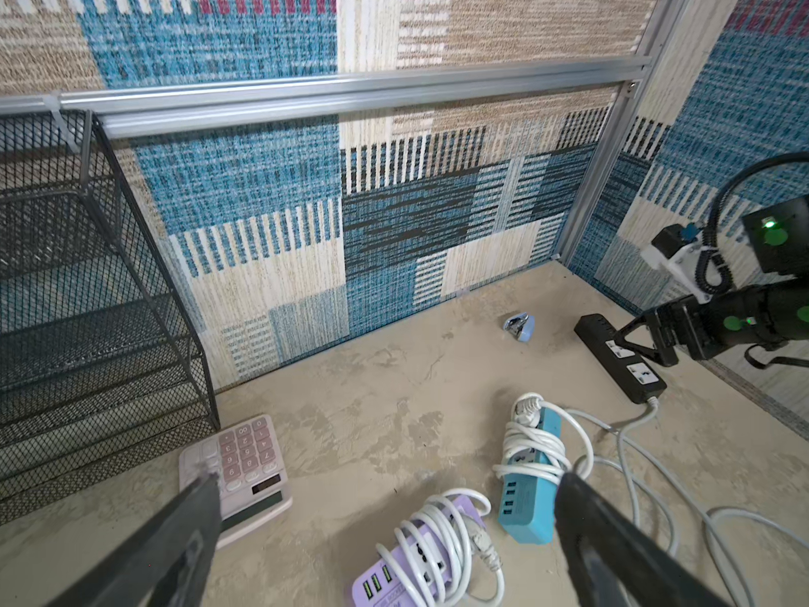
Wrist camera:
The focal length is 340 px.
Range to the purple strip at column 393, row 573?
31.9 centimeters from the camera.

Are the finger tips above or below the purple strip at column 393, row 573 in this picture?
In the picture, the finger tips are above the purple strip at column 393, row 573.

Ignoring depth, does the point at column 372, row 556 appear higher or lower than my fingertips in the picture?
In the picture, the point at column 372, row 556 appears lower than the fingertips.

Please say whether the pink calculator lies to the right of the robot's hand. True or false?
false

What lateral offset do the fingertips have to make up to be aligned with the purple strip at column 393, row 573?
That's 0.4 centimeters to the right.

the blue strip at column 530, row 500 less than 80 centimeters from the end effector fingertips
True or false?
true

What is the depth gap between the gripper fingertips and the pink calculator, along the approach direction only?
The pink calculator: 21.9 centimeters.

